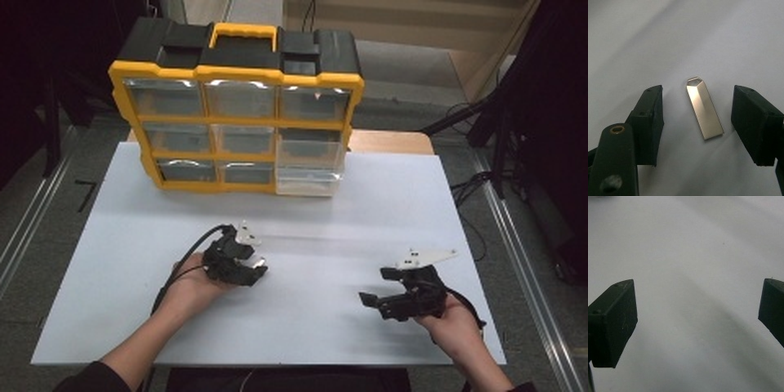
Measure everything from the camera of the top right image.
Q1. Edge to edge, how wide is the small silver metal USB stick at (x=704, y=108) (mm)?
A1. 12 millimeters

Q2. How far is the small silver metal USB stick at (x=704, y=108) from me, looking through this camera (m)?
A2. 0.109 meters

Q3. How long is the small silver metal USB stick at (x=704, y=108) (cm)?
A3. 3.9 centimeters

